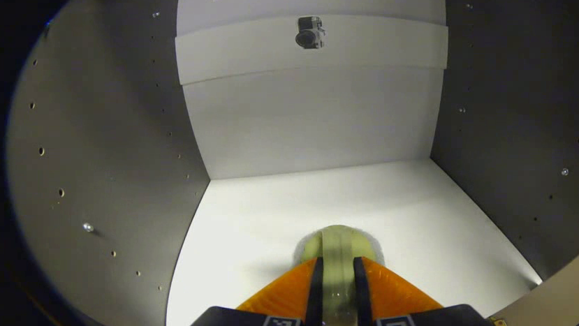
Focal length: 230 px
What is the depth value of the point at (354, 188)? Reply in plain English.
The z-distance from the camera to the point at (354, 188) is 0.297 m.
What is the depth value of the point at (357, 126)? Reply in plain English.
The z-distance from the camera to the point at (357, 126) is 0.301 m.
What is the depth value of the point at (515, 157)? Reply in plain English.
The z-distance from the camera to the point at (515, 157) is 0.138 m.
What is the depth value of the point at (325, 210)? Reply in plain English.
The z-distance from the camera to the point at (325, 210) is 0.268 m.
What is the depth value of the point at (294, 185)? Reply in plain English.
The z-distance from the camera to the point at (294, 185) is 0.322 m.
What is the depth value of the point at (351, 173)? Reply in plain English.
The z-distance from the camera to the point at (351, 173) is 0.329 m.
